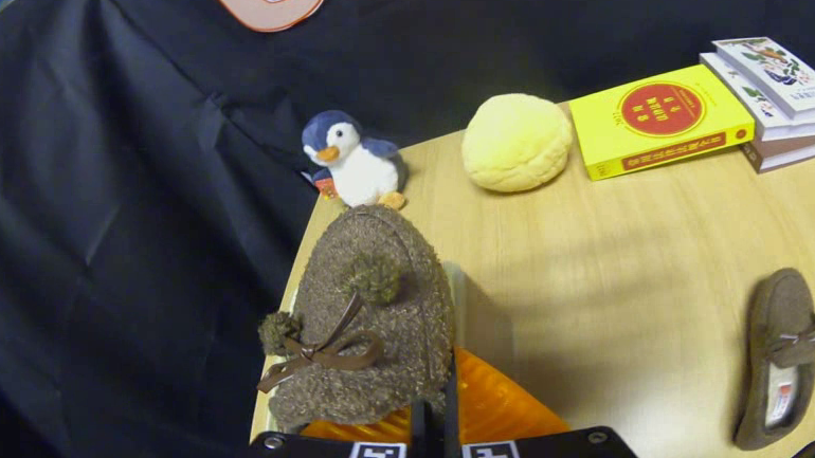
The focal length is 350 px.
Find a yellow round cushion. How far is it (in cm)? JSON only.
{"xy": [518, 141], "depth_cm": 44.0}
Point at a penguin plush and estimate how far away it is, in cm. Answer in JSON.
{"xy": [352, 162], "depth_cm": 56.8}
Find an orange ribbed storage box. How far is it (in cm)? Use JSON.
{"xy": [506, 413], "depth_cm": 8.8}
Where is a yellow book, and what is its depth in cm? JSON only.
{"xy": [659, 120], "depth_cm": 40.6}
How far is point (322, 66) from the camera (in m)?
0.69
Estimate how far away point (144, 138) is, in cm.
63.0
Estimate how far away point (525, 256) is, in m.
0.44
